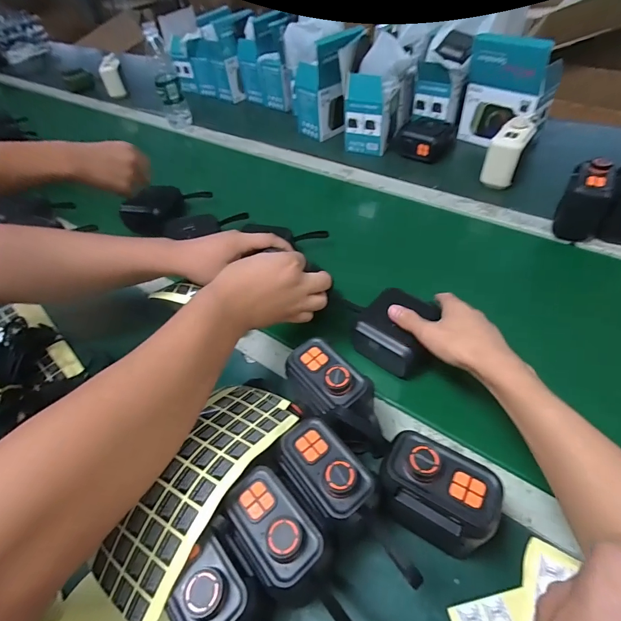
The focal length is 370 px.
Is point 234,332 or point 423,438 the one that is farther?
point 234,332

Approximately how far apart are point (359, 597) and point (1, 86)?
7.193ft

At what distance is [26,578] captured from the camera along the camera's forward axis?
0.595 feet

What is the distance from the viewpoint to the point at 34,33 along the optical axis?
167.1 centimetres

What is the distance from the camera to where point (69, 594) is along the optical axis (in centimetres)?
31.7

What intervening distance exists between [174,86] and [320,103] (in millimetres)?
395

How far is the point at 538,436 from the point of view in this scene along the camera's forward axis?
0.28 meters

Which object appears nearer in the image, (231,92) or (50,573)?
(50,573)

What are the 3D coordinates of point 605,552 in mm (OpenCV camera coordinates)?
(122, 100, 152)

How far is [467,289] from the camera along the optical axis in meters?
0.82

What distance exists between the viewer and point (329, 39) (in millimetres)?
722

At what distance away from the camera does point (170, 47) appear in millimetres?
1052

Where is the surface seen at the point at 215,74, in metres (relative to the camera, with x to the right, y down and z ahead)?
(-0.269, -0.672, 1.045)

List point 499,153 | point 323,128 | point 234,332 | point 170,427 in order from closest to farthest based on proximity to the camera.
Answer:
point 170,427
point 234,332
point 499,153
point 323,128

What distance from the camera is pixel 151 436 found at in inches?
9.36

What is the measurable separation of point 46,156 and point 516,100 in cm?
78.4

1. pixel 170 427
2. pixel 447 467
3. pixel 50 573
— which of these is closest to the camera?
pixel 50 573

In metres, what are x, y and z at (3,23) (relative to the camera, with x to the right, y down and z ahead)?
(-1.355, -1.265, 1.623)

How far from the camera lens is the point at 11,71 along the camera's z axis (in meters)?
1.52

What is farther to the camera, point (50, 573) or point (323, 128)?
point (323, 128)

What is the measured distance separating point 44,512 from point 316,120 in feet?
2.81

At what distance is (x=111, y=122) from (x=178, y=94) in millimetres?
616

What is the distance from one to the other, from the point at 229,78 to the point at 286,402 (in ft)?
3.31
